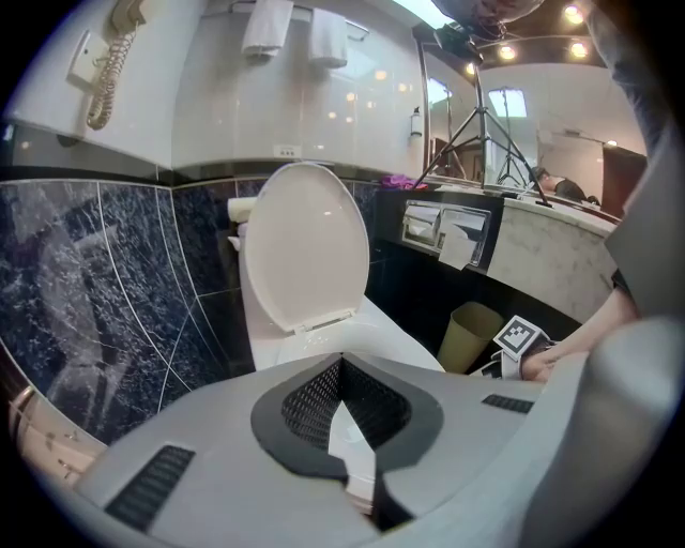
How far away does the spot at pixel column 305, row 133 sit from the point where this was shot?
0.481 m.
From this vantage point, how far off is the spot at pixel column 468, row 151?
0.681 m.
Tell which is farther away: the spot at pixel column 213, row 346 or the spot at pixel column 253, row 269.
The spot at pixel column 213, row 346.
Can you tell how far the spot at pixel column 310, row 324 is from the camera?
0.434 m.
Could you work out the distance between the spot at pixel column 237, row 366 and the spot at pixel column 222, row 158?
0.936 m.
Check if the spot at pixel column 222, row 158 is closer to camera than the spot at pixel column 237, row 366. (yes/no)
Yes.
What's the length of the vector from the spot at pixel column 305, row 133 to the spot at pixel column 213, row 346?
0.928 m.
